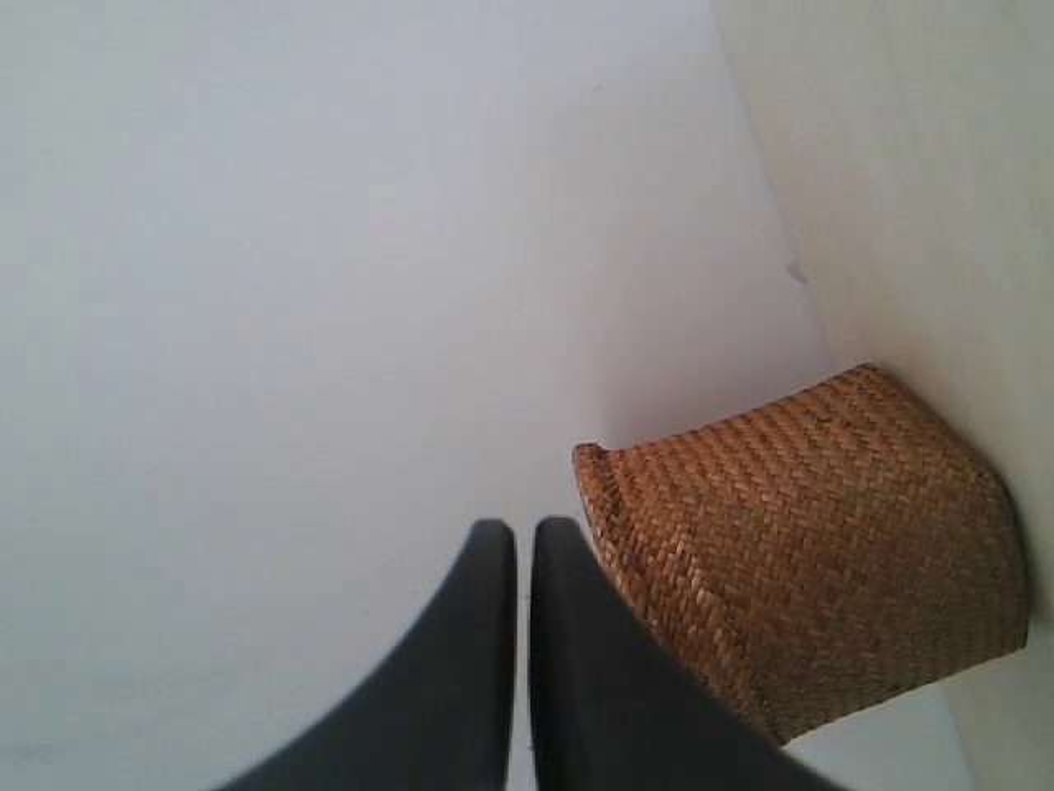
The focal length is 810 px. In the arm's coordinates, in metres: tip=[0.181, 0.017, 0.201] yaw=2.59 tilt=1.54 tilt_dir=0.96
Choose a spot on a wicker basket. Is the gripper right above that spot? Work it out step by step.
Wicker basket: at (817, 547)
Spot straight below the gripper: right of the image
Gap right in the image ≈ 0.245 m (as if seen from straight overhead; perspective puts the point's pixel left of the landing spot)
Gap up in the image ≈ -0.334 m
Image right, in the arm's axes = (cos(yaw), sin(yaw)) = (cos(2.59), sin(2.59)) = (-0.852, 0.524)
Image up, in the arm's axes = (-sin(yaw), cos(yaw)) = (-0.524, -0.852)
Move = gap right * image right + gap up * image up = 0.245 * (-0.852, 0.524) + (-0.334) * (-0.524, -0.852) = (-0.034, 0.413) m
Target = tip + move = (0.181, 0.017) + (-0.034, 0.413) = (0.147, 0.430) m
Distance to move = sqrt((-0.034)^2 + 0.413^2) = 0.414 m
Lined up (within 0.02 m)? 0.414 >= 0.02, so no
